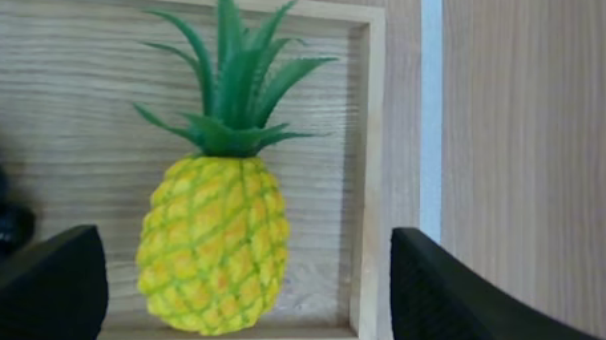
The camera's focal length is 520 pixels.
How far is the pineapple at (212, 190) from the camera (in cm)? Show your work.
Real span ≈ 11.3 cm
Edge pixels: (186, 329), (243, 25)
Span in pixels = sqrt((243 - 186)^2 + (329 - 25)^2) = 309 px
Distance from the camera = focal length * real span / span in pixels = 520 * 11.3 / 309 = 19.0 cm
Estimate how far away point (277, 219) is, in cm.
19.8
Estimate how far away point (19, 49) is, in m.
0.228
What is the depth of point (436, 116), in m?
0.274
